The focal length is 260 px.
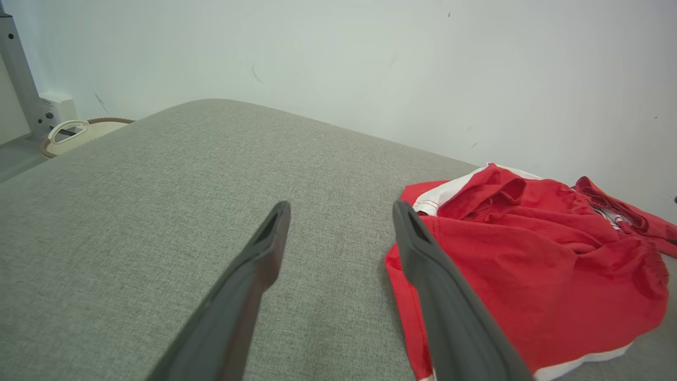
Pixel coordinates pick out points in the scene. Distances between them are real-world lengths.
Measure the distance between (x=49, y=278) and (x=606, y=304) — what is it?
43.1cm

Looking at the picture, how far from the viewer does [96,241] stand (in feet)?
0.619

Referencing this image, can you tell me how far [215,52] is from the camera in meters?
0.604

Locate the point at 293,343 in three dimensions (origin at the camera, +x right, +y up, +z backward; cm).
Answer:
(-2.7, -10.5, -16.6)

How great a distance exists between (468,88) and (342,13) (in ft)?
1.060

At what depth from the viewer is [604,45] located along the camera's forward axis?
50.6 cm

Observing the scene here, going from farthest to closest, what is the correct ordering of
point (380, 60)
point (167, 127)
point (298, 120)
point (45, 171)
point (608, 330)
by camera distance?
point (380, 60), point (298, 120), point (167, 127), point (45, 171), point (608, 330)

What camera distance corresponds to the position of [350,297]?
195mm

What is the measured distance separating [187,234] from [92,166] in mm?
148

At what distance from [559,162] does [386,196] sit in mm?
611

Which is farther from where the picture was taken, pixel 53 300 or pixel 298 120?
pixel 298 120

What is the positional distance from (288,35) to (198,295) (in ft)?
1.856

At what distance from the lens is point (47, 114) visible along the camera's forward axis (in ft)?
2.213

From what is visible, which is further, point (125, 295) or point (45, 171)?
point (45, 171)

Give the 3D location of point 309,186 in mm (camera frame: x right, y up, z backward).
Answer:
(-28, -5, -284)

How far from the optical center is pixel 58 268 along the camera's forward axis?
0.554 ft

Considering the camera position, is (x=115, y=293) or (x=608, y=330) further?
(x=608, y=330)

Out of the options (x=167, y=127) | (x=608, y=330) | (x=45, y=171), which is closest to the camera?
(x=608, y=330)

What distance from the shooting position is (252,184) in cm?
26.7

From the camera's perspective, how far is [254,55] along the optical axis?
23.56 inches

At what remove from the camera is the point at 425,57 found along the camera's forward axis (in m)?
0.562

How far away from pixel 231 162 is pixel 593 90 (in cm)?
76.3

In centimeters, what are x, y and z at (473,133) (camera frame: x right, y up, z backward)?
(33.7, 11.9, -62.5)
